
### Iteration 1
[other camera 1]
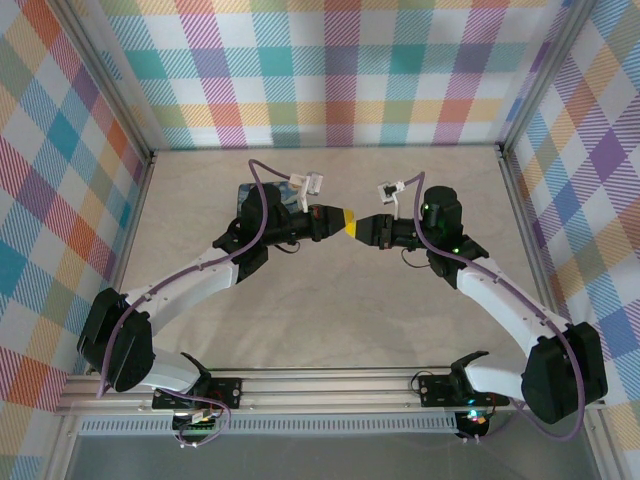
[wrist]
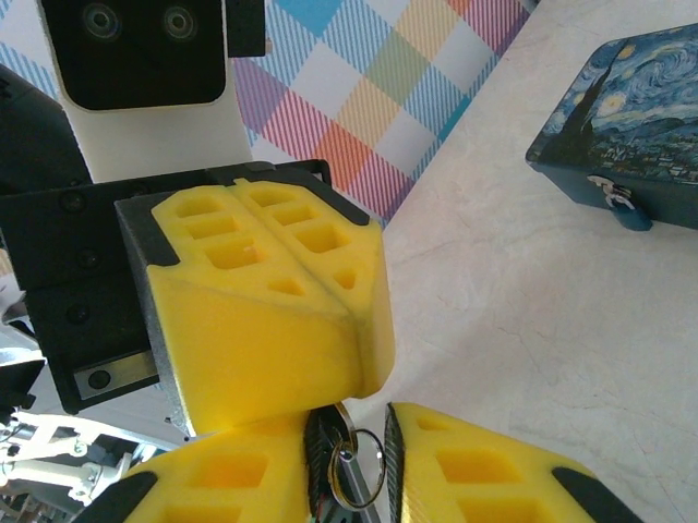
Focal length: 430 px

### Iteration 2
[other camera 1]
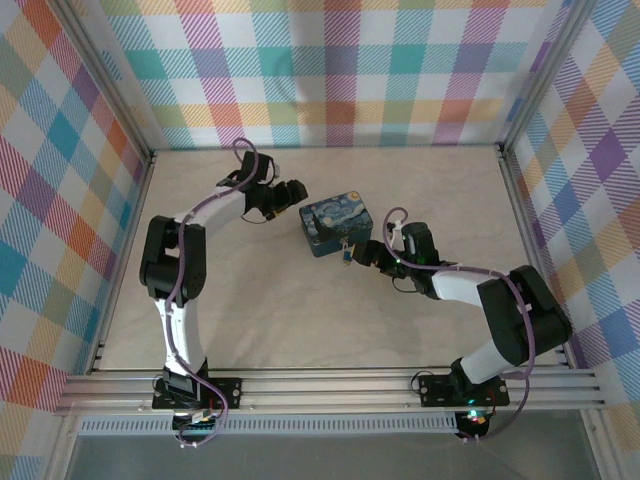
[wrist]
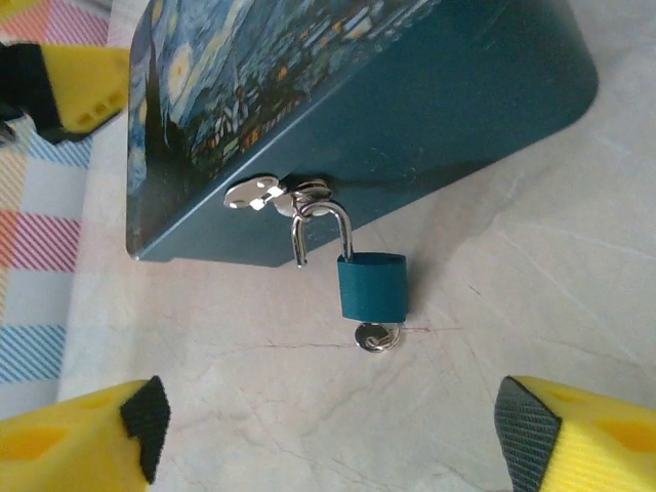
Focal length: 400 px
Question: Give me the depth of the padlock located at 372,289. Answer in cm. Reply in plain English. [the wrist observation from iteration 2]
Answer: I'd estimate 13.8cm.

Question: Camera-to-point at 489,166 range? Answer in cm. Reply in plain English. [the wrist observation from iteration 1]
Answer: The camera is 57.2cm from the point at 489,166.

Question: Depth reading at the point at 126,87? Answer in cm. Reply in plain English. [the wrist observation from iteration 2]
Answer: It's about 25.5cm away.

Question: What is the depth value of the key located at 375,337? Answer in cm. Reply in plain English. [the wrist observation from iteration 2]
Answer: It's roughly 15.7cm from the lens.

